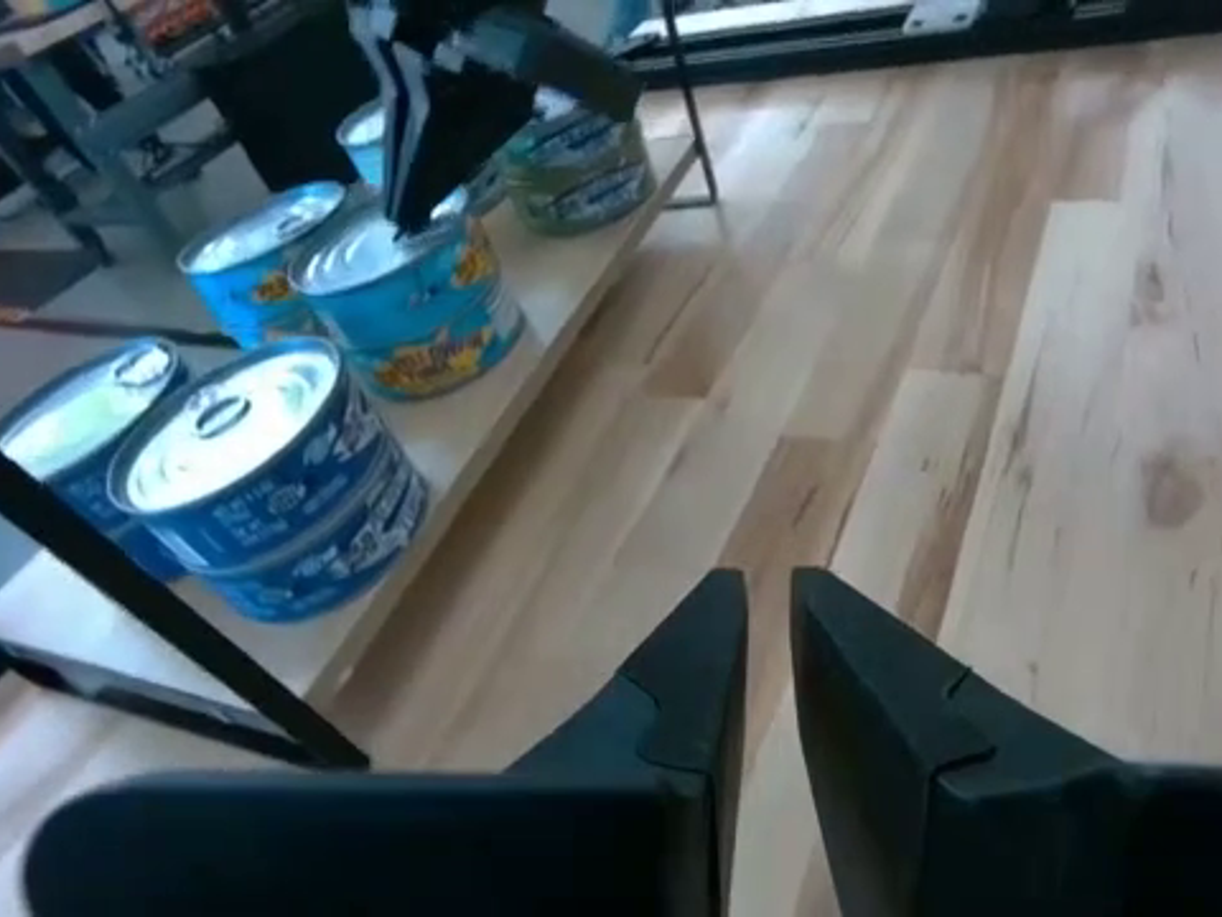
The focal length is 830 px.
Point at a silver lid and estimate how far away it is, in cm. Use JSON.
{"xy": [296, 212], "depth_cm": 40.8}
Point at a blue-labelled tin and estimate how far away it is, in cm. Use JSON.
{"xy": [64, 431], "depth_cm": 31.1}
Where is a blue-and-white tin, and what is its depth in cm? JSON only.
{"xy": [240, 467], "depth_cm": 25.5}
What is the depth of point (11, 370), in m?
2.765
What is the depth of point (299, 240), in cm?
38.2
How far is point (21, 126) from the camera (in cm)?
293.3
